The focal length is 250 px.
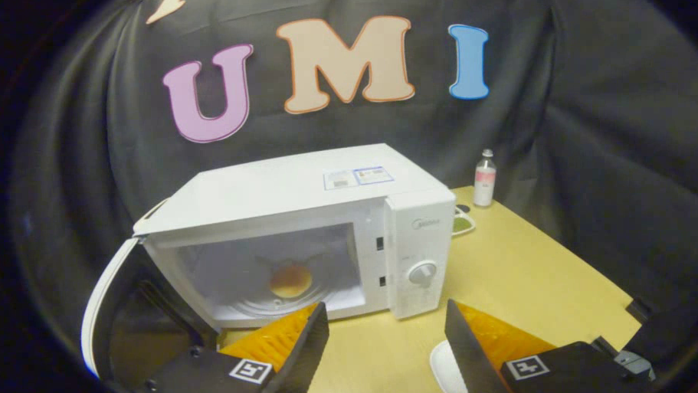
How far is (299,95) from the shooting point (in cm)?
58.3

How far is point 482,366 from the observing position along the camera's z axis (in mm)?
64

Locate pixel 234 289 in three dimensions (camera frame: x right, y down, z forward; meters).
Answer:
(-0.219, 0.190, 0.388)

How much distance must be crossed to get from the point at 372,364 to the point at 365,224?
245 mm

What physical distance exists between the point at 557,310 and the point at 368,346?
0.35m

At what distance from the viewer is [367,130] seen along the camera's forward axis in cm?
66.0

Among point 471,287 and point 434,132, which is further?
point 434,132

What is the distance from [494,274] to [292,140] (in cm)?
61.8

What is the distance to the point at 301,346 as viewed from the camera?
0.09 metres

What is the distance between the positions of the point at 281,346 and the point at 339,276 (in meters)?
0.35

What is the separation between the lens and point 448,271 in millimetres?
449

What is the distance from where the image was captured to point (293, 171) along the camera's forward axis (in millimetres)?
379

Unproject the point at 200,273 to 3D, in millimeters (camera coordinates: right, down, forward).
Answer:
(-266, 146, 350)

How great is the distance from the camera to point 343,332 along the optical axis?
35.0 cm

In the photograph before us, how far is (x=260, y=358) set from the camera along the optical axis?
0.248ft

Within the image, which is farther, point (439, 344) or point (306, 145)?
point (306, 145)

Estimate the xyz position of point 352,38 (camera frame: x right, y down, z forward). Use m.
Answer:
(-0.009, -0.476, 0.523)

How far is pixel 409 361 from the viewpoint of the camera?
277 millimetres

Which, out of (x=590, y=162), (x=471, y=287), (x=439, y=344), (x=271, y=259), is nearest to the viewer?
(x=439, y=344)

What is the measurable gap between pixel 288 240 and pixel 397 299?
30.1 centimetres

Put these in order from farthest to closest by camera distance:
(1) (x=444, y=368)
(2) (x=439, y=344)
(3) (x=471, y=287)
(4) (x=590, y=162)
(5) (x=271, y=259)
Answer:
(4) (x=590, y=162) > (5) (x=271, y=259) > (3) (x=471, y=287) > (2) (x=439, y=344) > (1) (x=444, y=368)

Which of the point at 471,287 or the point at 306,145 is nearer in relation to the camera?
the point at 471,287

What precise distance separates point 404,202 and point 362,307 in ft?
0.75
